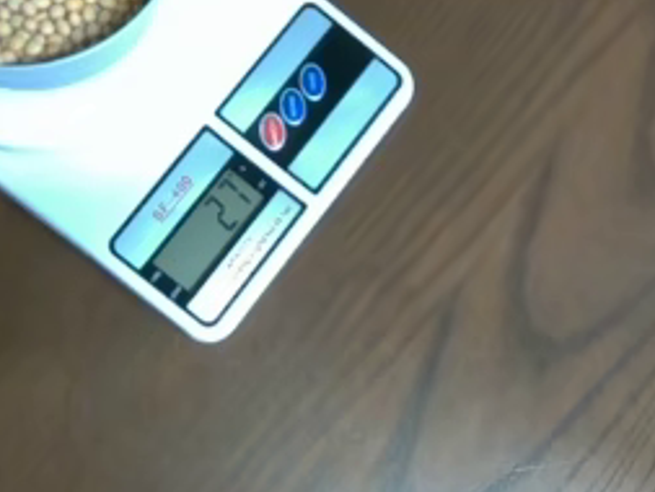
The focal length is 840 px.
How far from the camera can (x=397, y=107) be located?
1.259 feet

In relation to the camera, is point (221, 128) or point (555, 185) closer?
point (221, 128)

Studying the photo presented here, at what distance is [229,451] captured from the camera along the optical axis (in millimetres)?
349

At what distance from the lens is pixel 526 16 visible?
420mm

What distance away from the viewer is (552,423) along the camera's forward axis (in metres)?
0.37

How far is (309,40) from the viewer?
0.38 meters

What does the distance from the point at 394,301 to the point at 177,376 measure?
0.10 m

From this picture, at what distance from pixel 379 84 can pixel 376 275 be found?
8.4 cm

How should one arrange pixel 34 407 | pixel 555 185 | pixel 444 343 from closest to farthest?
pixel 34 407, pixel 444 343, pixel 555 185

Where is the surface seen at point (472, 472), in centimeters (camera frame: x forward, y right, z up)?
(36.3, 6.1, -9.7)

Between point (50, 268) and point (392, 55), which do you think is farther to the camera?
point (392, 55)

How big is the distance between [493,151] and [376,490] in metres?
0.16

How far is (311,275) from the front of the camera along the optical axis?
37.3 centimetres

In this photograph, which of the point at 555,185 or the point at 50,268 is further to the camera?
the point at 555,185

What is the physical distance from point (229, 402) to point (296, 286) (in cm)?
5.9

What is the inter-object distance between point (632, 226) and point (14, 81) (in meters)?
0.28

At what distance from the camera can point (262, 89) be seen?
0.37 m

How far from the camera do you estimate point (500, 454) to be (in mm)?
367

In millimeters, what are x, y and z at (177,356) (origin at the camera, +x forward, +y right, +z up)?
(355, -65, -47)

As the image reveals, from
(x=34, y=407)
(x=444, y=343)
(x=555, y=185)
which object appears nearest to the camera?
(x=34, y=407)

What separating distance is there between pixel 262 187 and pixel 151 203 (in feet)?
0.16

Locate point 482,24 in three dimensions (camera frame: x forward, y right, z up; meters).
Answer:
(0.416, 0.071, 0.104)

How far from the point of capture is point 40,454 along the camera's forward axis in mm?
336
